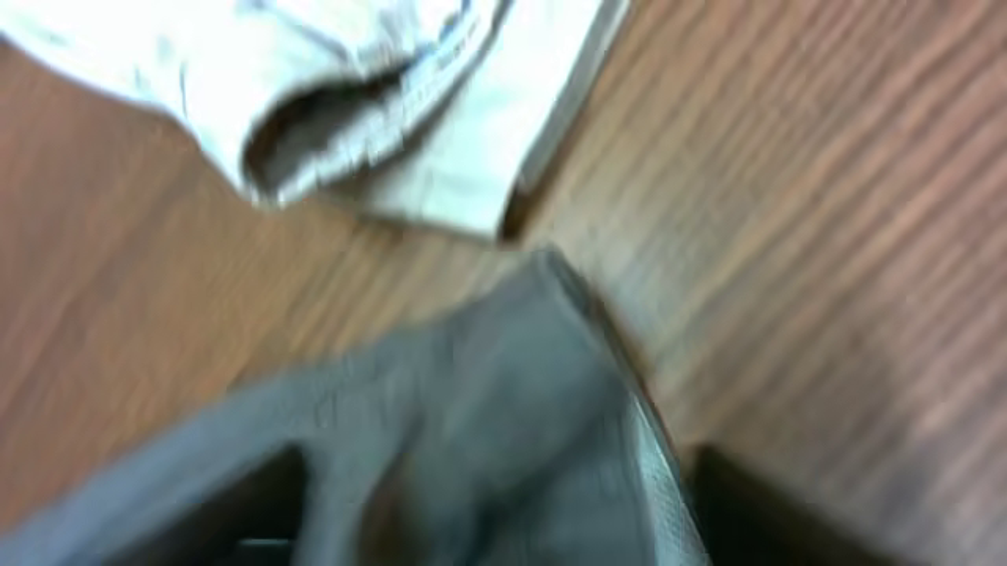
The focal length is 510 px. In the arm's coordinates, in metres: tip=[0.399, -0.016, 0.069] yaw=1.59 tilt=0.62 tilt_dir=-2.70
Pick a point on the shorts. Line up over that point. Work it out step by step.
Shorts: at (471, 425)
Where the gripper would land: (562, 419)
Error right in the picture ≈ -0.032 m
Error up in the picture ≈ -0.003 m
Picture right, in the arm's axes = (cos(yaw), sin(yaw)) = (cos(1.59), sin(1.59)) = (-0.019, 1.000)
Picture up, in the arm's axes = (-sin(yaw), cos(yaw)) = (-1.000, -0.019)
Move = error right × picture right + error up × picture up = -0.032 × (-0.019, 1.000) + (-0.003) × (-1.000, -0.019) = (0.004, -0.032) m
Target = tip + move = (0.399, -0.016) + (0.004, -0.032) = (0.403, -0.048) m
Length of the move = √(0.004² + (-0.032)²) = 0.032 m
Lined up before the move (within 0.02 m)? 0.032 ≥ 0.02, so no
